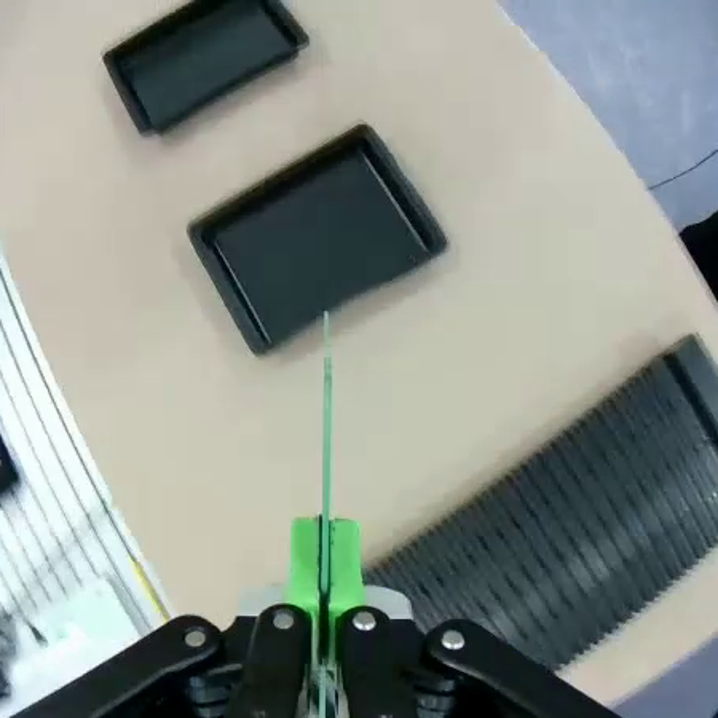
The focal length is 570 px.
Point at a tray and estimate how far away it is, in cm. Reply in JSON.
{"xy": [339, 224], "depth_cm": 50.1}
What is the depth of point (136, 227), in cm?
52.9
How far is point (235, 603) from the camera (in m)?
0.502
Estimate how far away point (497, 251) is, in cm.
48.5
